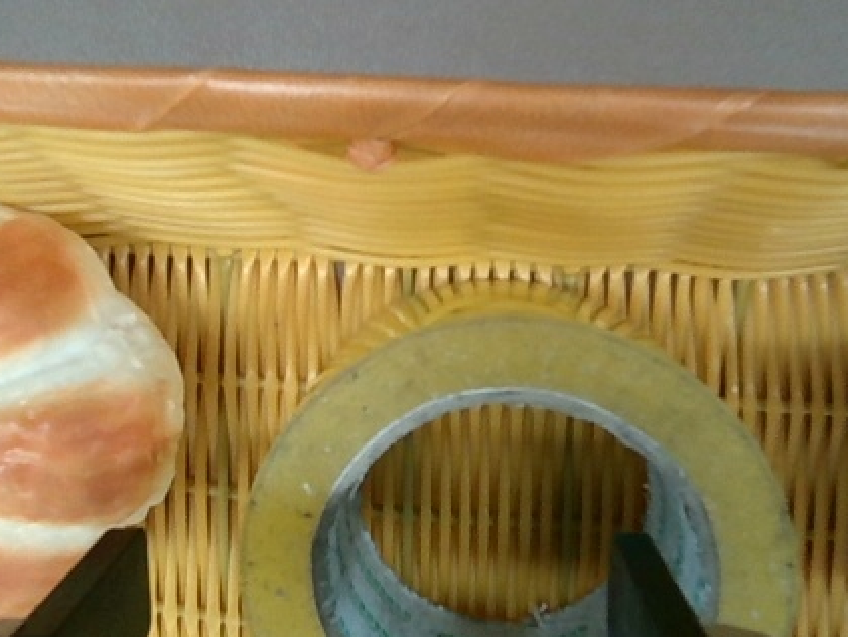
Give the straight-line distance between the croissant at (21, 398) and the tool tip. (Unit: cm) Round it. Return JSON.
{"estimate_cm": 8}
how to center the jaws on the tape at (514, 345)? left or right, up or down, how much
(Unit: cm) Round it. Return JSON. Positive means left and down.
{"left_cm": -3, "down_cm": -5}
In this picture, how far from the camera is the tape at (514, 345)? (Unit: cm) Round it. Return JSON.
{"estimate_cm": 15}
